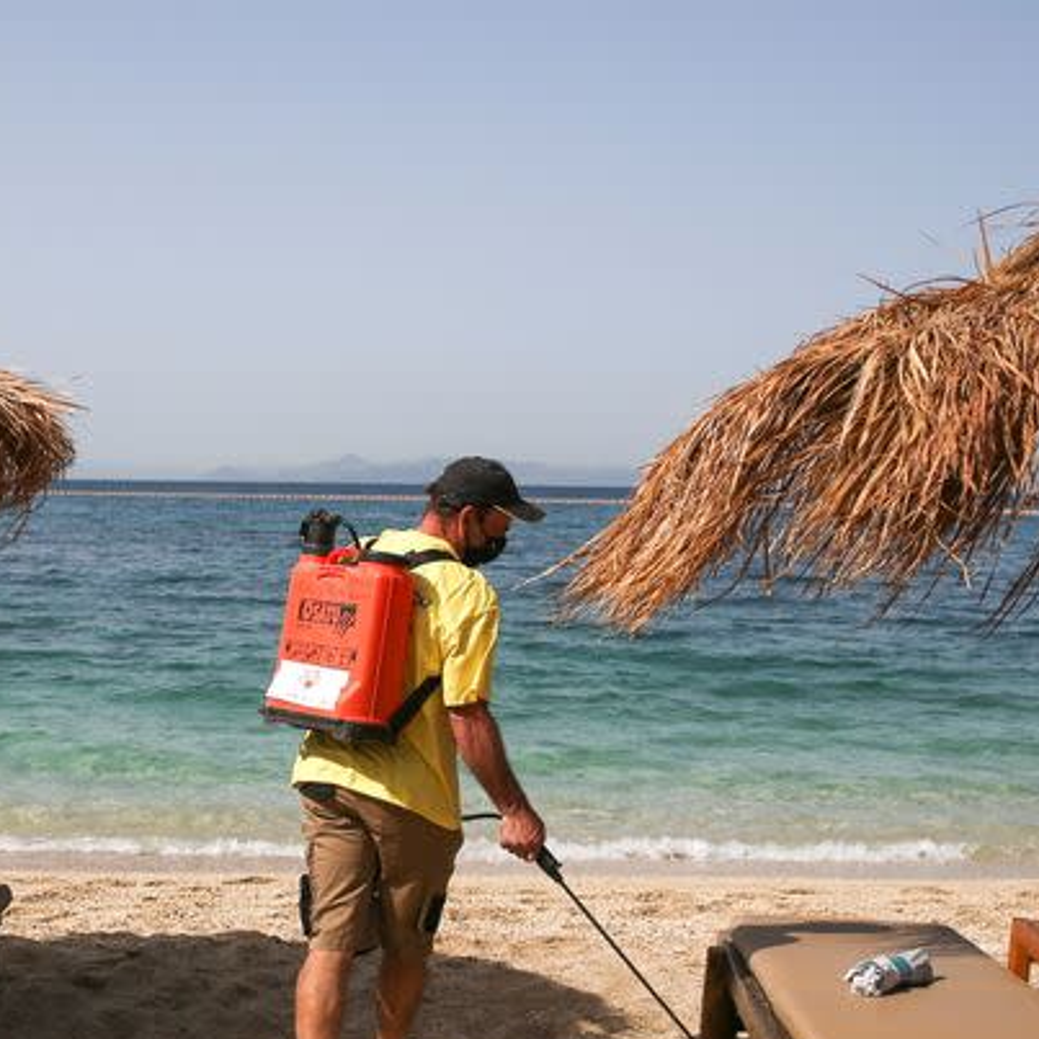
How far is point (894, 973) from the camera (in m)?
3.67
